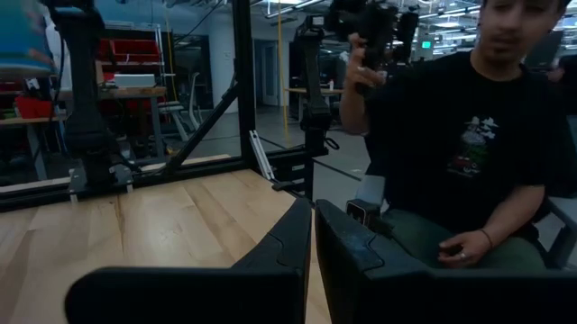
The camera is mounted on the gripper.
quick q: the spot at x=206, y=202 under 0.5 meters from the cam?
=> no
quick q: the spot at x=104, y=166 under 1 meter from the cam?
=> yes
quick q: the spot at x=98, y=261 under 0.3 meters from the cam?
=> no
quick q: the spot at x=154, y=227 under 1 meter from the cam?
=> yes
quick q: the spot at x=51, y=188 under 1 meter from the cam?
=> yes
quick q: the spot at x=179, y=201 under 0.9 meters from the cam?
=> yes
